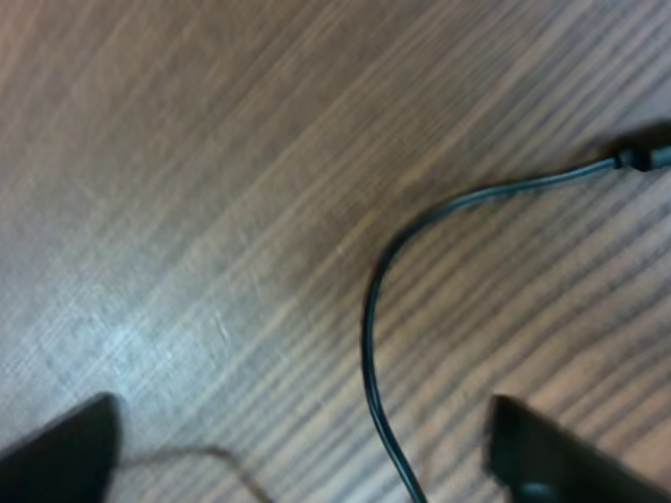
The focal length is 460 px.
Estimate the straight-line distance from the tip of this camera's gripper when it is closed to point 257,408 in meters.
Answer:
0.06

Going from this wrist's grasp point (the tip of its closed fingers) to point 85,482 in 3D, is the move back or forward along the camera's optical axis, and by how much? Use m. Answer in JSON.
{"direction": "back", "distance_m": 0.019}

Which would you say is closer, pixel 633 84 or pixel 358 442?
pixel 633 84

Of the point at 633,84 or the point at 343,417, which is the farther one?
the point at 343,417

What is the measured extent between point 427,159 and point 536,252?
4.1cm

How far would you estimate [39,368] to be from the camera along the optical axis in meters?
0.16

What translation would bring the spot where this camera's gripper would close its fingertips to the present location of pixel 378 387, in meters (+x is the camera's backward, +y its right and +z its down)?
(-0.049, 0.019, 0.008)

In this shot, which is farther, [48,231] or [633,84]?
[48,231]

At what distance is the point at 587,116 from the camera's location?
12.5 cm

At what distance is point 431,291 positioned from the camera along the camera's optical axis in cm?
13.7

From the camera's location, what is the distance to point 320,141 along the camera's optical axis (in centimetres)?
13.5

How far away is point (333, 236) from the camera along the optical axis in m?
0.14

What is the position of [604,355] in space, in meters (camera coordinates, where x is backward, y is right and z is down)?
(-0.134, 0.077, 0.030)

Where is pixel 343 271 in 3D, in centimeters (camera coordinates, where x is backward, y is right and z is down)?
(-14.0, 0.2, 0.6)

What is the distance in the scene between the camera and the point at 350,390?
0.14 meters

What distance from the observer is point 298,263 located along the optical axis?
0.462 feet

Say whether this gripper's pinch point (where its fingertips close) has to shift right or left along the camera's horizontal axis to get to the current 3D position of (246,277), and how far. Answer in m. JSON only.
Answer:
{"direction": "left", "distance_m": 0.023}

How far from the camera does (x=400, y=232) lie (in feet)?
0.45

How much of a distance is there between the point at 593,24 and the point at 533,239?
0.06m

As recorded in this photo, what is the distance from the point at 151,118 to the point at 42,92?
0.04 m

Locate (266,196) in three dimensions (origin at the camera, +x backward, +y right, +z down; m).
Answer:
(-0.139, -0.022, -0.017)

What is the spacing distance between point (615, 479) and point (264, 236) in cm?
10.5

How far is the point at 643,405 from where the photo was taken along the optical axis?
0.441 ft

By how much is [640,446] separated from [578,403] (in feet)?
0.07

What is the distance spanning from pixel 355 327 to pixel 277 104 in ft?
0.24
